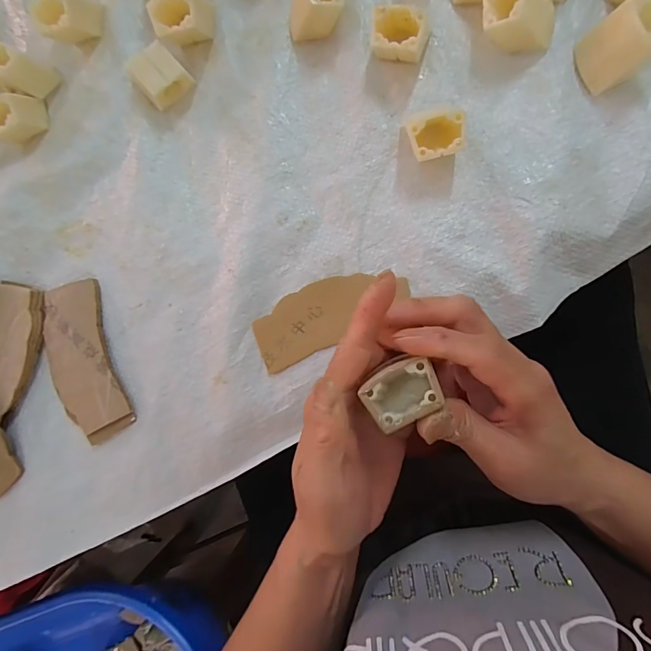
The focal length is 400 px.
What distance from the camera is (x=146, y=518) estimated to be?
302 millimetres

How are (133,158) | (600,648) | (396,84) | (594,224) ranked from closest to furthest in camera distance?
(600,648), (594,224), (396,84), (133,158)

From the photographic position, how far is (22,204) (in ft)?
1.05

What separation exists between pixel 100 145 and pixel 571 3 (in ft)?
1.17

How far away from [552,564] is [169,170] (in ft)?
1.20

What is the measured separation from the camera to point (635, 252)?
0.875ft

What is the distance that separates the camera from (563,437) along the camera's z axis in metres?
0.18

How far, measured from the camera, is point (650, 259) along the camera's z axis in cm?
84.6

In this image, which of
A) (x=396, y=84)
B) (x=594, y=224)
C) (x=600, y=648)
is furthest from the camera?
(x=396, y=84)

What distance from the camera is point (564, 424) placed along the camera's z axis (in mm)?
187

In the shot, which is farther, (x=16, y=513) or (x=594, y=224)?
(x=16, y=513)

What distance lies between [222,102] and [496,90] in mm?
202

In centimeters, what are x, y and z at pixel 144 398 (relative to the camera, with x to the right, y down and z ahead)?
(-13.5, 5.4, 30.8)

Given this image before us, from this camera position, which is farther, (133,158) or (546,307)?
(133,158)

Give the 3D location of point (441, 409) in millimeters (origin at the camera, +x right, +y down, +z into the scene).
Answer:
(53, 38, 181)

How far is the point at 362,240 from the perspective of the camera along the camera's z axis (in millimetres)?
278

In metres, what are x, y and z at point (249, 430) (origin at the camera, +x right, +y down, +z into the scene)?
(-0.054, 0.074, 0.291)

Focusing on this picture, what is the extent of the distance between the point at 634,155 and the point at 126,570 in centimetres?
140.7

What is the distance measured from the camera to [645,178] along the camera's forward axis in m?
0.24

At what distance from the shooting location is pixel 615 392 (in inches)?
16.84

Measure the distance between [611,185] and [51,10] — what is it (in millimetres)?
424

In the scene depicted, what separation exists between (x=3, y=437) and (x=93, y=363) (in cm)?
9.4

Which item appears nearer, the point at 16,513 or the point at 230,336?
the point at 230,336
